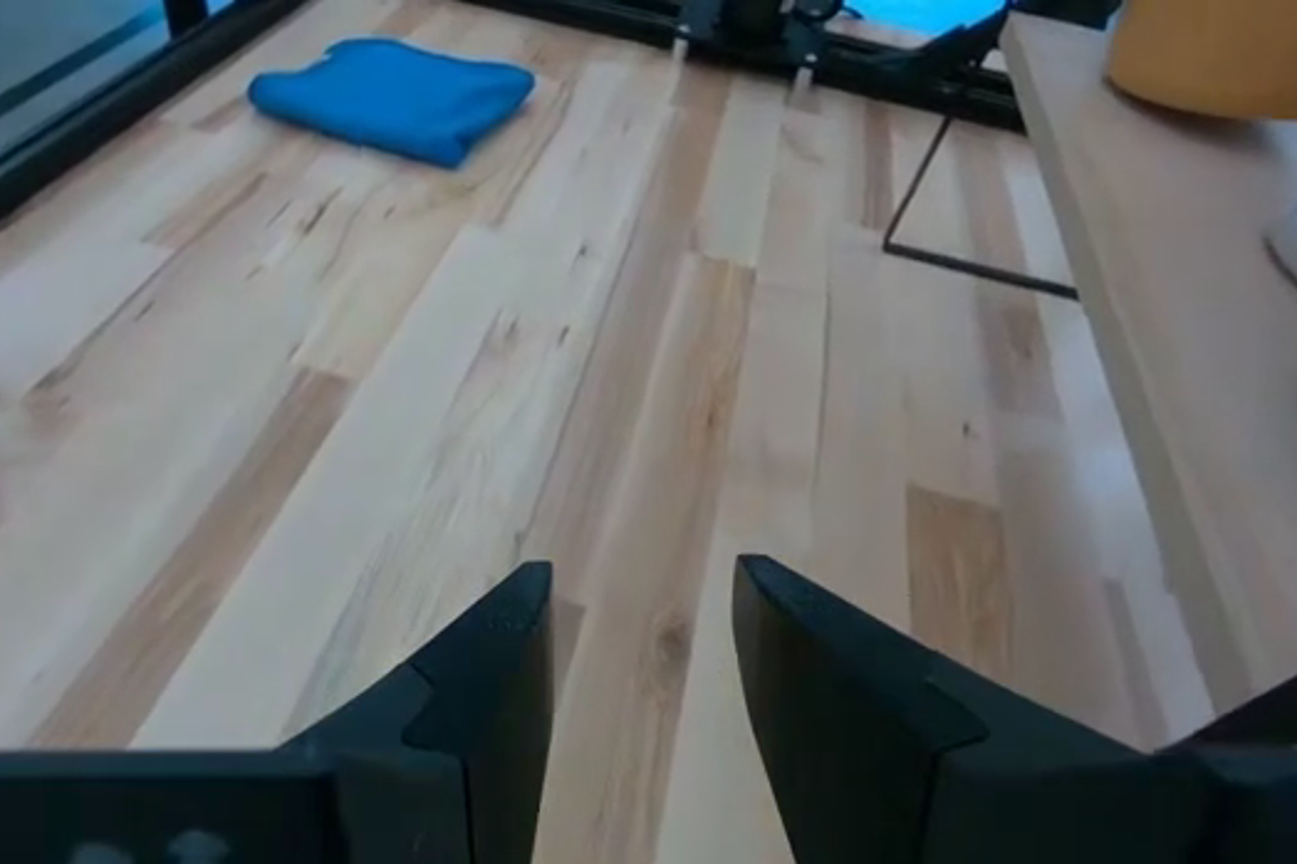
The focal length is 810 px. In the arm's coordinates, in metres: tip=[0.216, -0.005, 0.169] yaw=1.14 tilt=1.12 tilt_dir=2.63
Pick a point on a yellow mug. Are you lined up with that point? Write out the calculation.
Yellow mug: at (1211, 58)
Spot straight below the gripper: below the image
Offset right in the image ≈ 0.249 m
Offset up in the image ≈ 0.273 m
Image right, in the arm's axes = (cos(yaw), sin(yaw)) = (cos(1.14), sin(1.14)) = (0.418, 0.909)
Image up, in the arm's axes = (-sin(yaw), cos(yaw)) = (-0.909, 0.418)
Move = offset right × image right + offset up × image up = 0.249 × (0.418, 0.909) + 0.273 × (-0.909, 0.418) = (-0.144, 0.340) m
Goal = tip + move = (0.216, -0.005) + (-0.144, 0.340) = (0.072, 0.335) m
Distance to move = √((-0.144)² + 0.340²) = 0.369 m
Lined up (within 0.02 m)? 0.369 ≥ 0.02, so no
